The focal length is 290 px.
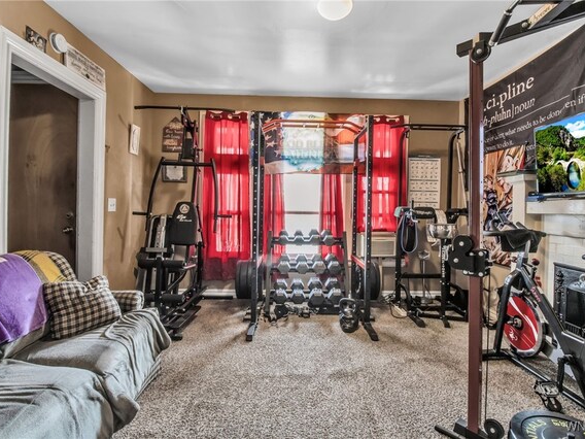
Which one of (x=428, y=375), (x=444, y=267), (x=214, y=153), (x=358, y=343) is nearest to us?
(x=428, y=375)

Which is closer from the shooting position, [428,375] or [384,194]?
[428,375]

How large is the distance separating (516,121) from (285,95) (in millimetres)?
2654

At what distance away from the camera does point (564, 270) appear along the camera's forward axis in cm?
233

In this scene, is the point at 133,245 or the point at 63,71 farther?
the point at 133,245

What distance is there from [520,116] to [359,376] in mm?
2940

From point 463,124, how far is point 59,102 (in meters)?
4.66

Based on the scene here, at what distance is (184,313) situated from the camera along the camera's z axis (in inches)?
126

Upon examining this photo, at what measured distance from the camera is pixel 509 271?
308 centimetres

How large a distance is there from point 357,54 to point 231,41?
47.3 inches

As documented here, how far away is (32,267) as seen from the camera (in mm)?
1885

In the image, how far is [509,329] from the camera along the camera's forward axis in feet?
7.65

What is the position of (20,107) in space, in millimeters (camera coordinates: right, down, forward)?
(-2637, -1085, 2873)

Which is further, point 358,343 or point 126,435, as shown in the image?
point 358,343

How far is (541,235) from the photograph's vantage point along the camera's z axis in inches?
81.1

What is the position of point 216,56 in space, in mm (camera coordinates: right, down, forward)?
(-751, -1633, 2921)

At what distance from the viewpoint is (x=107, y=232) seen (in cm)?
302

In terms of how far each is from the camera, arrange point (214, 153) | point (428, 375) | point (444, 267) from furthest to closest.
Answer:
point (214, 153), point (444, 267), point (428, 375)

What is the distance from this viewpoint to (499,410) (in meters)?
1.71

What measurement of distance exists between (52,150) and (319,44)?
2763 millimetres

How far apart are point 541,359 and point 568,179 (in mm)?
1446

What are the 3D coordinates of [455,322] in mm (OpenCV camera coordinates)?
(1772, 1108, 3110)

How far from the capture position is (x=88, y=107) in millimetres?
2790
